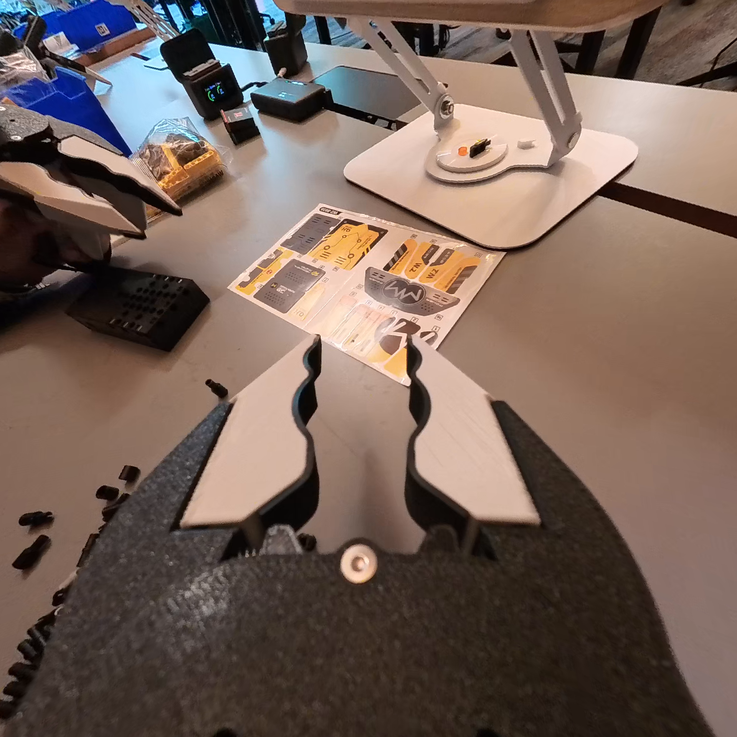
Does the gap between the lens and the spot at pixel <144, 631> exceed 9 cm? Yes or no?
No

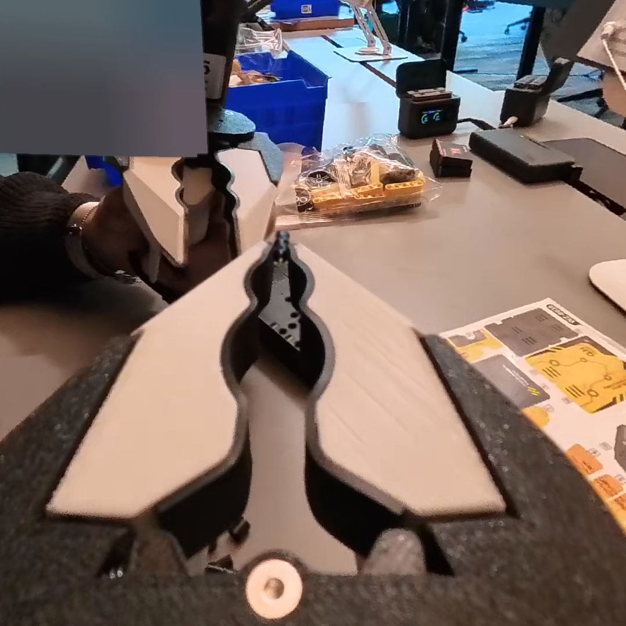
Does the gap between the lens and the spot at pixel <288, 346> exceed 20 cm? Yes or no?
Yes

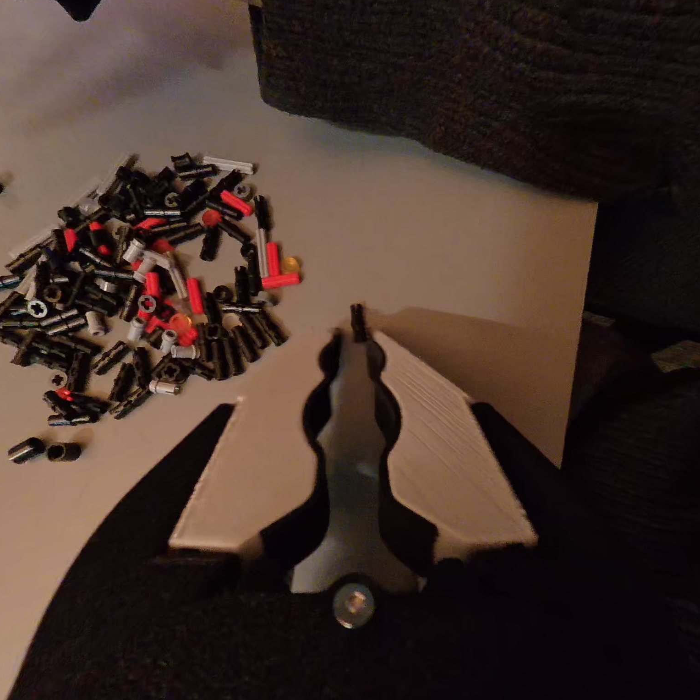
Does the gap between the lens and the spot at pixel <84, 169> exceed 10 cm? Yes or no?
Yes

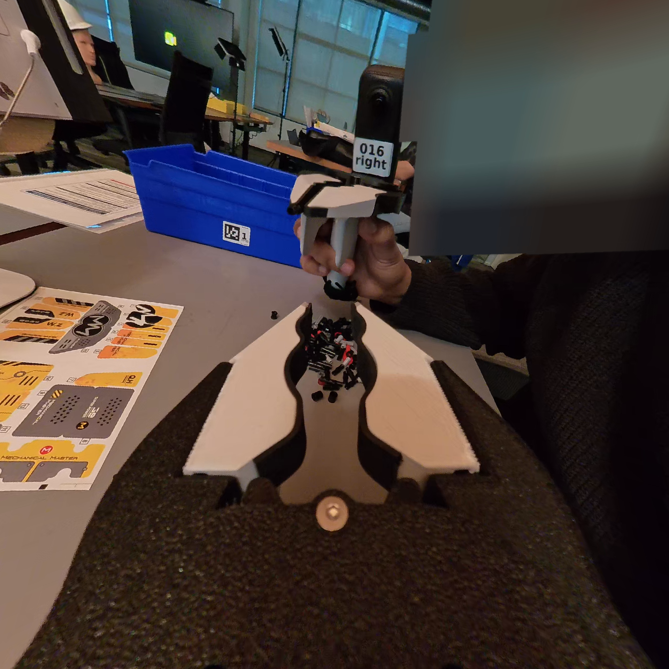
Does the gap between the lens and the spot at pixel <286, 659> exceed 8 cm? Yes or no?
No

